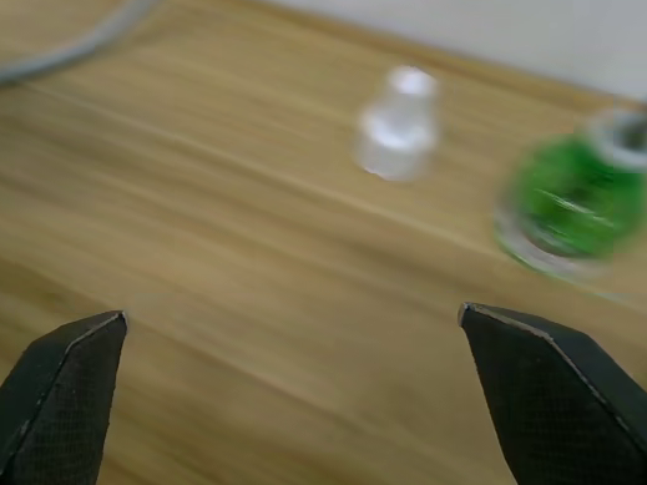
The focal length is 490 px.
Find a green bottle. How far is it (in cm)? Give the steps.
Pixel: (574, 205)
Endpoints: (542, 146), (631, 235)
Apparent size = √((631 - 542)² + (235 - 146)²) = 126 px
Real size ≈ 3.8 cm
Depth = focal length · real size / apparent size = 490 · 3.8 / 126 = 14.8 cm
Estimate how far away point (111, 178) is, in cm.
19.2
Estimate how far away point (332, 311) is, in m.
0.160
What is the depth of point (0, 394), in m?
0.067
